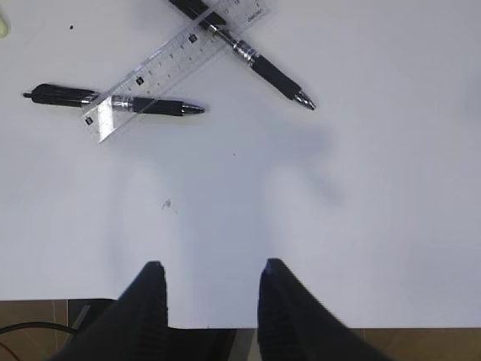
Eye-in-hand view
TCP delta to the ruler near (174, 63):
left by 2.2 centimetres; up by 3.0 centimetres; forward by 21.5 centimetres
